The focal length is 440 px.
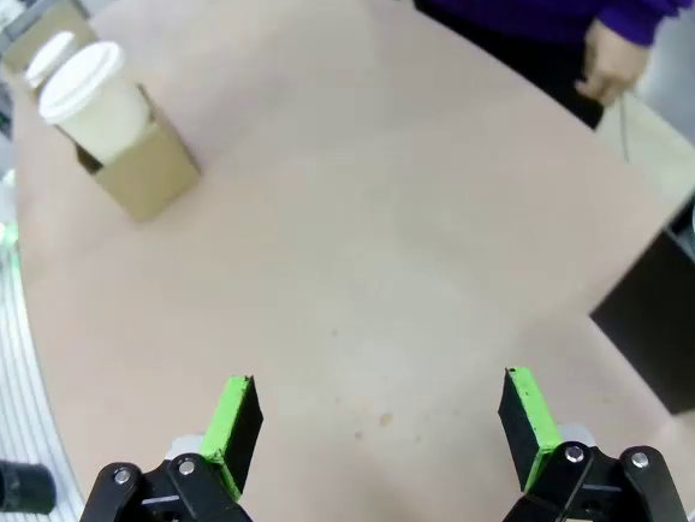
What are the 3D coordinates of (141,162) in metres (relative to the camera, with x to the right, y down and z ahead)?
(-0.196, -0.094, 0.378)

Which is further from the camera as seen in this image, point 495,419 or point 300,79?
point 300,79

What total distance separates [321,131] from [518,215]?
0.691ft

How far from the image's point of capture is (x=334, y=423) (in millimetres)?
308

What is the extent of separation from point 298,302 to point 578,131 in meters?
0.308

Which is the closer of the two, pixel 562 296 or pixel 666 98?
pixel 562 296

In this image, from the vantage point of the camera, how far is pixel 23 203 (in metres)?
0.513

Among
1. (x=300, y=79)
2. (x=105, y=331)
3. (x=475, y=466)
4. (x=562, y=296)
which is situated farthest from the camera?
(x=300, y=79)

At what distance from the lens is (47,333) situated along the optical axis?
0.405 m

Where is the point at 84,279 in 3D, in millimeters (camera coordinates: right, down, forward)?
(-288, 19, 421)

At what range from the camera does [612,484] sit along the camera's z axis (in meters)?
0.081

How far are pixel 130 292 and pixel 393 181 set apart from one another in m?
0.277

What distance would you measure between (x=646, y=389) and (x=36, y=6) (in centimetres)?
238.1

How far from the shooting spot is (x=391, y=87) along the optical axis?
439mm

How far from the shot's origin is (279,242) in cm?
38.4

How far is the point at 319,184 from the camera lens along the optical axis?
0.403 meters

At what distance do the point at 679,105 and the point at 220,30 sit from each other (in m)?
1.735

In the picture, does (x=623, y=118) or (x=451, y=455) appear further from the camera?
(x=623, y=118)

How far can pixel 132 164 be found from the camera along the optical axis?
37.3 cm

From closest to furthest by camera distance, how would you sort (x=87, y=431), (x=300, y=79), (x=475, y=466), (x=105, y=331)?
(x=475, y=466), (x=87, y=431), (x=105, y=331), (x=300, y=79)

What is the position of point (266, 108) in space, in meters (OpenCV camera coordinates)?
(-0.091, -0.170, 0.465)

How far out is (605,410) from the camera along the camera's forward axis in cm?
26.8

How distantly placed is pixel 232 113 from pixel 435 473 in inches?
16.53
